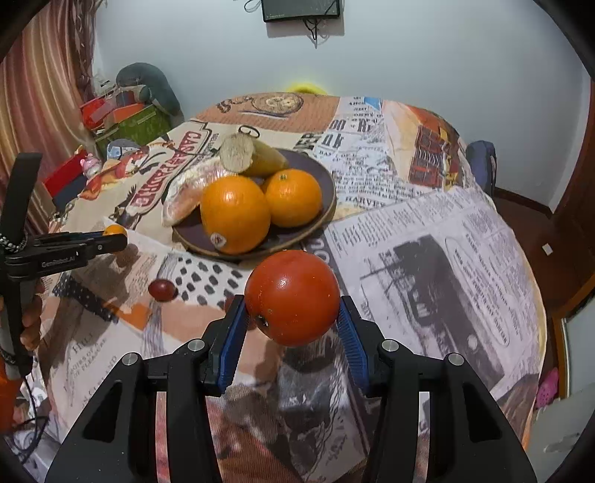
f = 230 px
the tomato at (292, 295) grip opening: 4.3 centimeters
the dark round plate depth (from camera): 21.9 centimeters
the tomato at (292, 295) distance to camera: 9.5 centimeters
